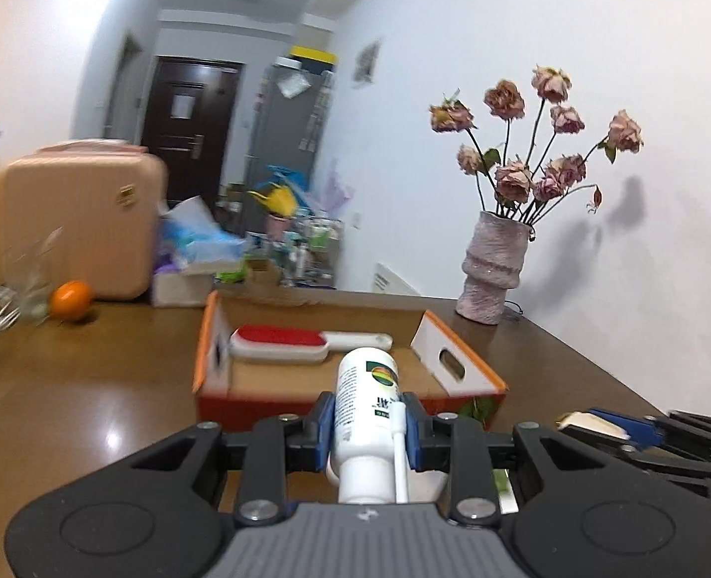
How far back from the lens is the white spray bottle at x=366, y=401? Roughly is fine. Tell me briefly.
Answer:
Somewhere near 132mm.
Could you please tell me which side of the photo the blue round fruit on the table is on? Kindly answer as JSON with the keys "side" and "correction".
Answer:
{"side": "left", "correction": "The round fruit is orange, not blue."}
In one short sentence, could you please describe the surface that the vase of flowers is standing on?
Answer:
The vase is standing on a brown tabletop.
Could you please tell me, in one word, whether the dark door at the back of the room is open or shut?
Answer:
Shut
